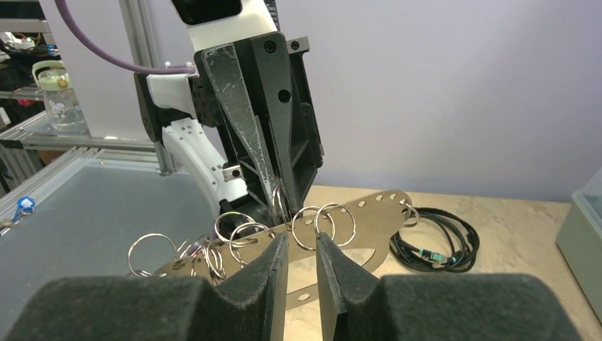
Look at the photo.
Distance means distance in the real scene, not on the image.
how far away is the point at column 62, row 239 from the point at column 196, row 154 I get 32.1 cm.
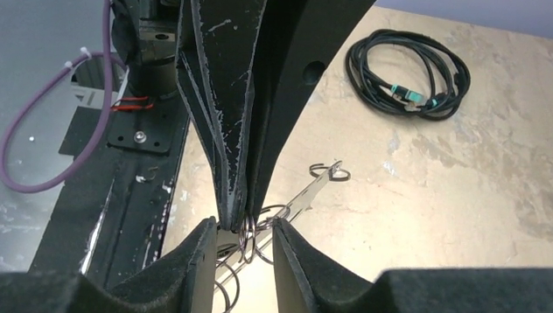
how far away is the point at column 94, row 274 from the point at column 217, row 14 I get 32.2 cm.
